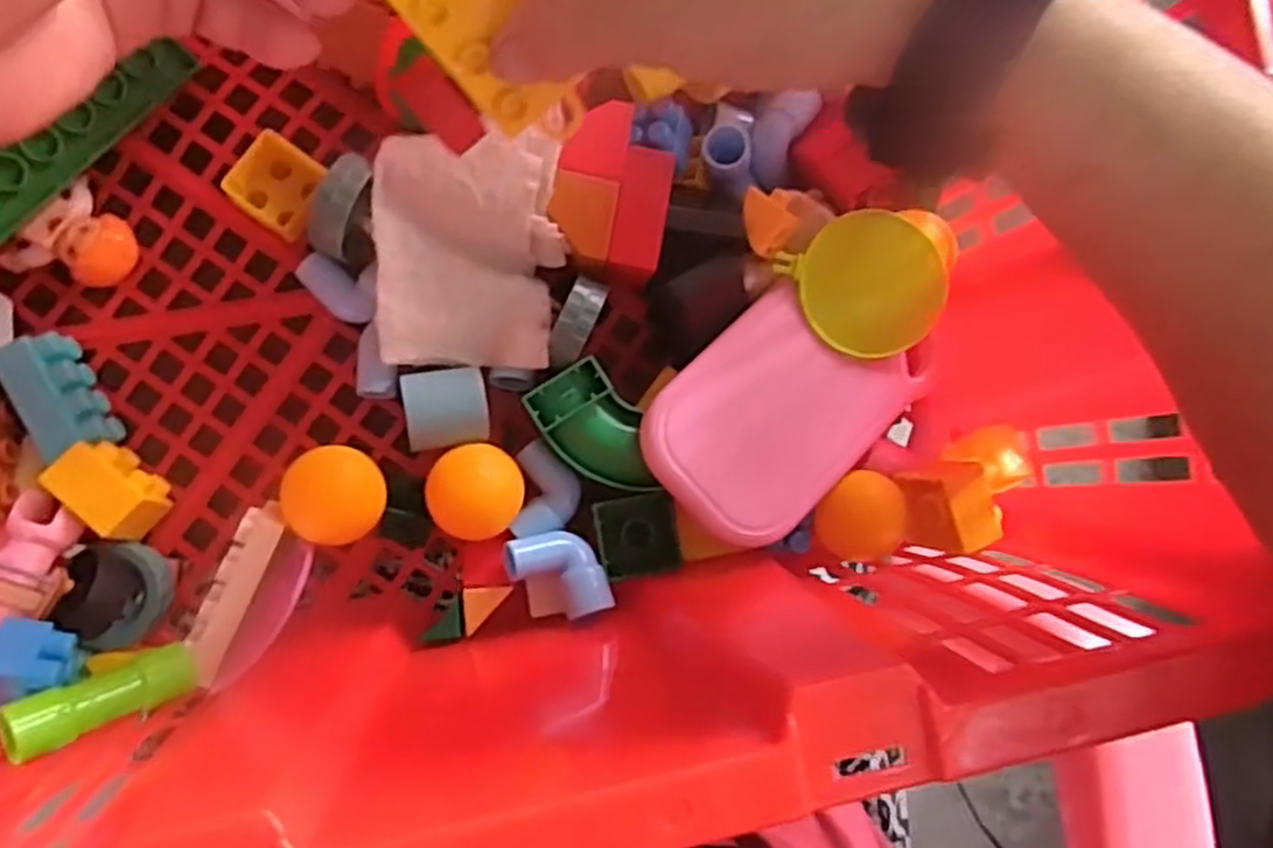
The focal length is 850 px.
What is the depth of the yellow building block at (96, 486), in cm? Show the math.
Edges: (64, 451), (153, 528)
True size ≈ 4.4 cm
Apparent size = √((153 − 64)² + (528 − 451)²) = 118 px
Depth = focal length × true size ÷ apparent size = 850 × 4.4 ÷ 118 = 31.7 cm
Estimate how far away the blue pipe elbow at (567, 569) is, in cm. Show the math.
Edges: (507, 575), (606, 575)
True size ≈ 3.8 cm
Apparent size = 606 − 507 = 99 px
Depth = focal length × true size ÷ apparent size = 850 × 3.8 ÷ 99 = 32.6 cm
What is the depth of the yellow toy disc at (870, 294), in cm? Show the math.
Edges: (788, 273), (950, 273)
True size ≈ 6.5 cm
Apparent size = 950 − 788 = 162 px
Depth = focal length × true size ÷ apparent size = 850 × 6.5 ÷ 162 = 34.1 cm
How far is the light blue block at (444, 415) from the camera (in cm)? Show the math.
Edges: (403, 410), (489, 410)
True size ≈ 3.4 cm
Apparent size = 489 − 403 = 86 px
Depth = focal length × true size ÷ apparent size = 850 × 3.4 ÷ 86 = 33.6 cm
